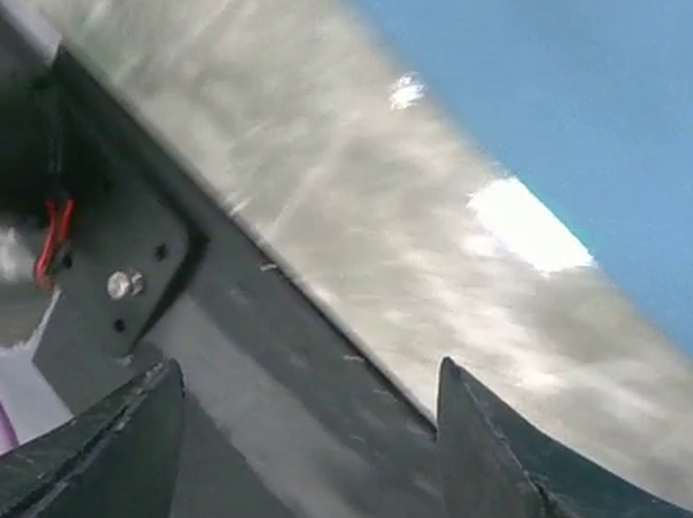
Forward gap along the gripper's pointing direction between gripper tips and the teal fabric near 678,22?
0.100 m along the approach axis.
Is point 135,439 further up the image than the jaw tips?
No.
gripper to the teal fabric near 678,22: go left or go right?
Looks like right.
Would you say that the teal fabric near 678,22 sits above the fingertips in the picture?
Yes.
